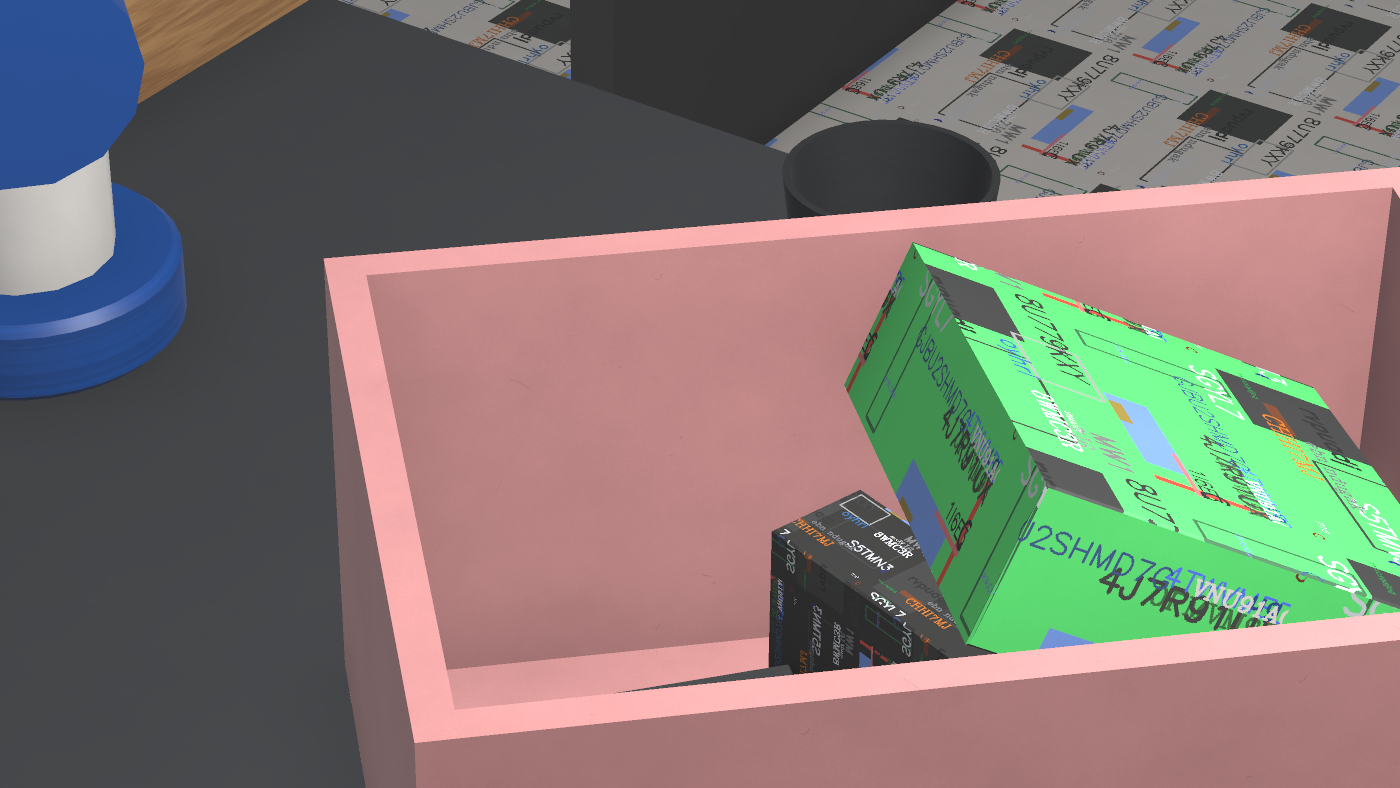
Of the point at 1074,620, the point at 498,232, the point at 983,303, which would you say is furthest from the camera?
the point at 498,232

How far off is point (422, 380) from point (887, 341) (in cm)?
15.7

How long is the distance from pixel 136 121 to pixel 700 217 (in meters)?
0.261

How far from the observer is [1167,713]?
1104 millimetres

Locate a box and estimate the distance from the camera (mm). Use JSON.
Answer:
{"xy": [1109, 471], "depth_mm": 1159}

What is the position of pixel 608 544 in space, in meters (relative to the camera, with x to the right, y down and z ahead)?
(-0.032, 0.053, 1.344)

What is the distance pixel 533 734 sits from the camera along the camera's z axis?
1067 millimetres

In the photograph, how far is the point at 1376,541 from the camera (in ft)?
3.967

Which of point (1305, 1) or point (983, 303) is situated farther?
point (1305, 1)

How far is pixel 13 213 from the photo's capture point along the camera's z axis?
148.7cm

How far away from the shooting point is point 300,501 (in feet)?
4.764

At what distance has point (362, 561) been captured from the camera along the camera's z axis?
1.216 meters

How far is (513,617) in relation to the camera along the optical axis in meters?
1.354

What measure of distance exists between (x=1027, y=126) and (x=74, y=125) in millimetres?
2154

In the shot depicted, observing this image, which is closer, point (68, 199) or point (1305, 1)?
point (68, 199)

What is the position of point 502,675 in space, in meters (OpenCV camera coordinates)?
(-0.070, 0.100, 1.359)

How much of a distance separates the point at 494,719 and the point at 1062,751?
16.6 centimetres

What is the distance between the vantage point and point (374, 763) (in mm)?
1250
